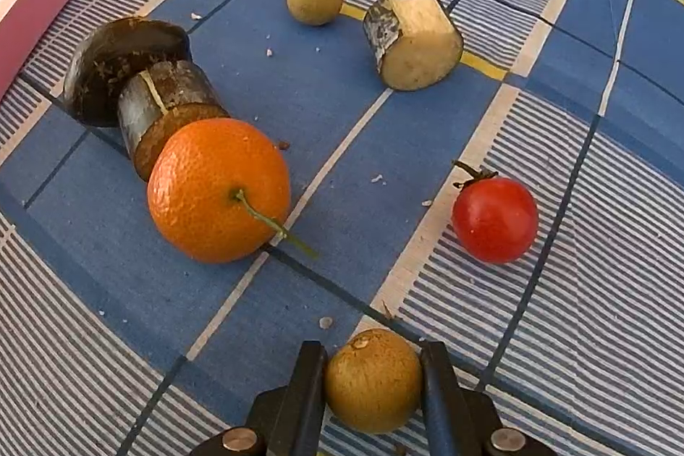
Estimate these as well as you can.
### Sliding the dark wrinkled fruit seen at 121,49 straight sideways in the image until it meets the tomato seen at 496,212, which direction would it travel: left or right?
right

### If this photo were rotated a full 360 degrees, would the dark wrinkled fruit seen at 121,49 end up to the left or right of the small brown round fruit seen at 375,372?
left

### If a cursor moved straight across the picture from right to left, would it pass the tomato seen at 496,212 before the small brown round fruit seen at 375,372?
yes

